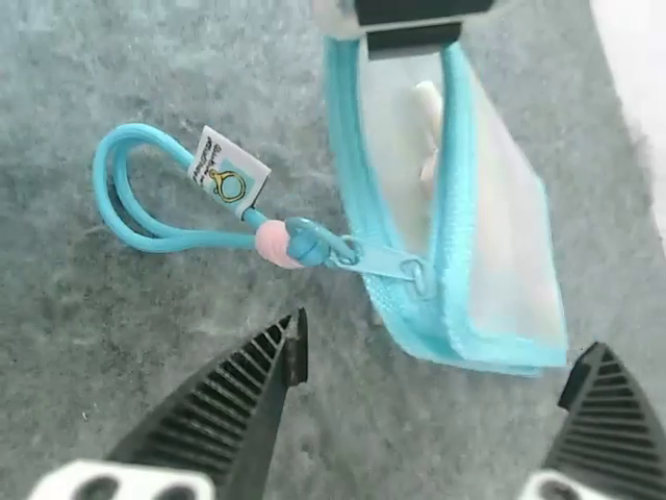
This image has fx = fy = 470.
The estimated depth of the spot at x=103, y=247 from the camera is 8 in.
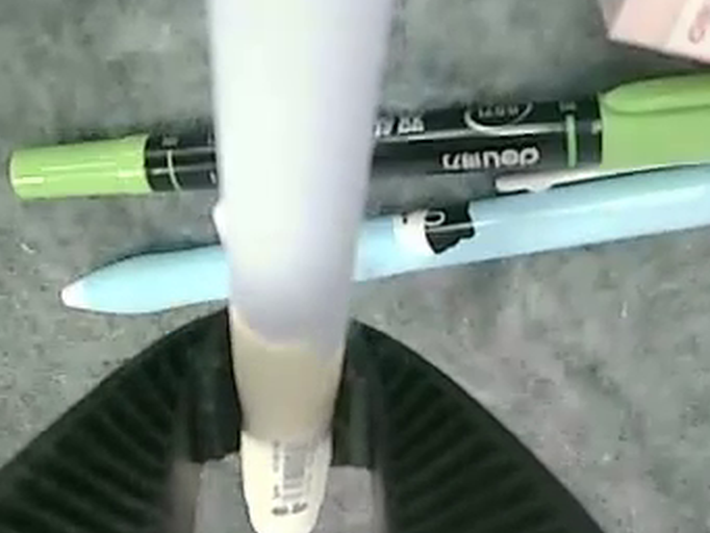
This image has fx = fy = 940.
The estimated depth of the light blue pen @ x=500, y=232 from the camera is 7 in.
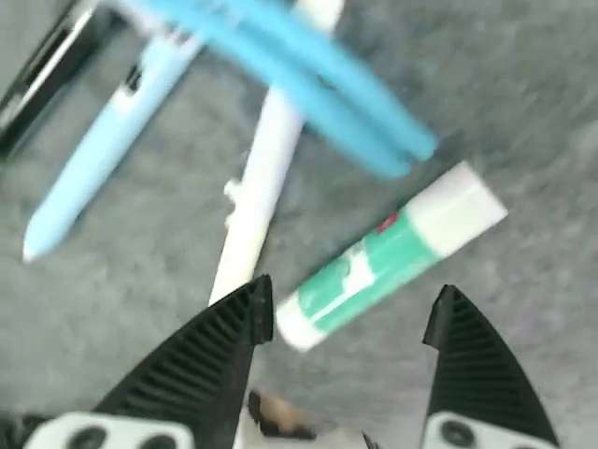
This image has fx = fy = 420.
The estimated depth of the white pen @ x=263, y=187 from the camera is 5 in.
